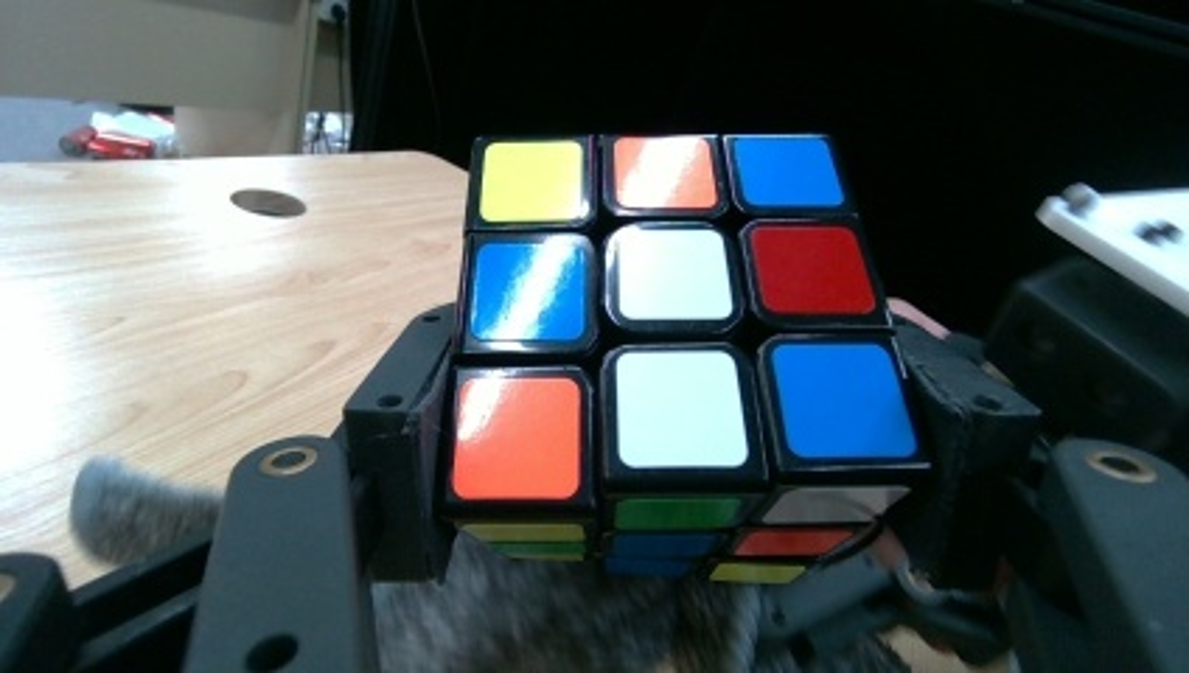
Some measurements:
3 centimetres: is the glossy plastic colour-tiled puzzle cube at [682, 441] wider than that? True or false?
True.
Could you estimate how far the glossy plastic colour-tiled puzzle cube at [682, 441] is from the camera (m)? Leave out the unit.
0.076
